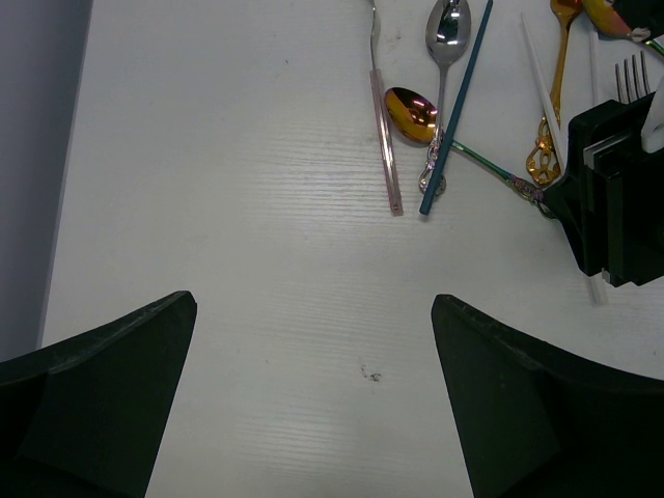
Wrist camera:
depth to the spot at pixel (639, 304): 284 mm
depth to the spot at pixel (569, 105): 306 mm
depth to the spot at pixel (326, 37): 340 mm
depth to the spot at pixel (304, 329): 314 mm
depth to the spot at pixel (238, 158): 337 mm
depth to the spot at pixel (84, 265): 346 mm
